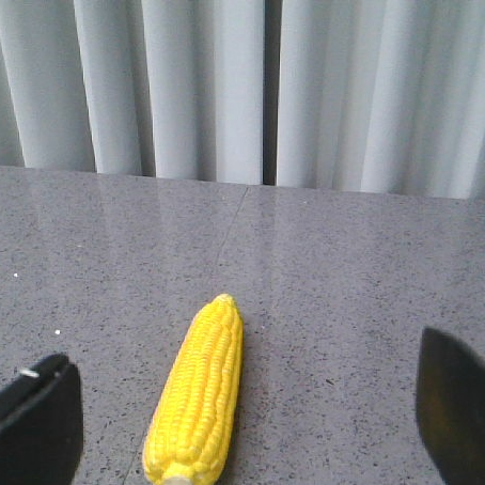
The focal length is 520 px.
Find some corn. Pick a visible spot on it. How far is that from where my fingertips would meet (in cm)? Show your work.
Where the fingertips would meet: at (255, 388), depth ≈ 11.7 cm
Corn: at (198, 396), depth ≈ 32.6 cm
Forward = object depth - fingertip depth = 32.6 - 11.7 = 20.9 cm
Right of the fingertips ≈ -3.0 cm
Down from the fingertips ≈ 6.3 cm
Total distance = √(forward² + right² + down²) = √(20.9² + (-3.0)² + 6.3²) = 22.0 cm
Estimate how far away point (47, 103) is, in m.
0.747
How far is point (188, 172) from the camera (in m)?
0.767
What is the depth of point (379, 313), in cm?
47.7
